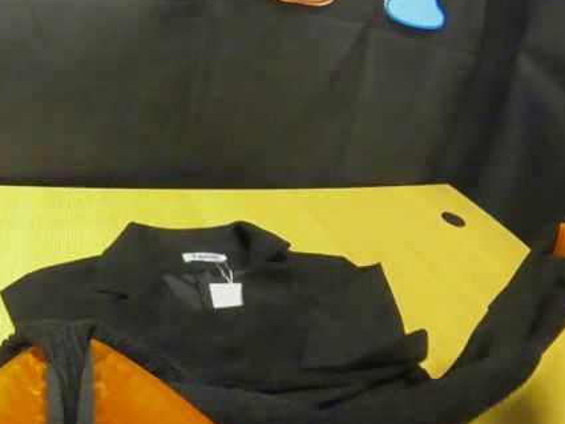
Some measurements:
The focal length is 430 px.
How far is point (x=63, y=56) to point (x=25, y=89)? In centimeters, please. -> 7.5 cm.
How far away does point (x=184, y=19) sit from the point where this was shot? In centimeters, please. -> 52.2 cm.
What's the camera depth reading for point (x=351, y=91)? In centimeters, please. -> 72.1 cm.
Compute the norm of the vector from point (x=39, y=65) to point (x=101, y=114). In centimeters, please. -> 12.1 cm.
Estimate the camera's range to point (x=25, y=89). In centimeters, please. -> 46.1 cm.
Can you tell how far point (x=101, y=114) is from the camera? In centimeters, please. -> 53.7 cm.
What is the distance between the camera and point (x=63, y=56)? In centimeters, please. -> 46.6 cm.
